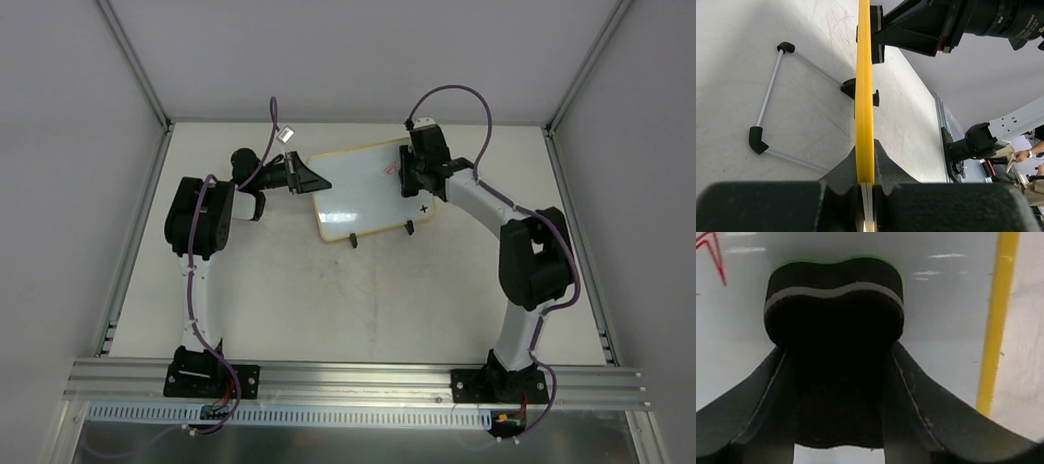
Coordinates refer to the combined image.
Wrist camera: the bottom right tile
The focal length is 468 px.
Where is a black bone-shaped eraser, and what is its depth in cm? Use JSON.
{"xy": [836, 302], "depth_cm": 13.3}
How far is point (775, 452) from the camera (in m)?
0.085
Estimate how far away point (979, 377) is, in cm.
17.5
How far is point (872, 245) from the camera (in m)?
0.140
